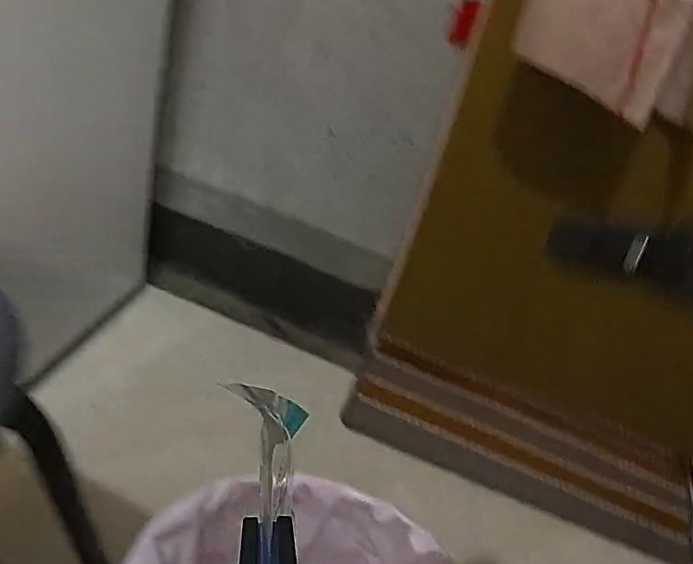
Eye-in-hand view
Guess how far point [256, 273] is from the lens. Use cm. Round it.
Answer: 104
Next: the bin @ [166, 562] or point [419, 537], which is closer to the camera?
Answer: bin @ [166, 562]
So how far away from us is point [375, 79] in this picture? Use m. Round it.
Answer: 0.83
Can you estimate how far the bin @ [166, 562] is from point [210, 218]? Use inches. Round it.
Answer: 30
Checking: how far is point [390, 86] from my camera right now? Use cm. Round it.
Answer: 83
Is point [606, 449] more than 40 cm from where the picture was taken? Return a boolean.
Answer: True
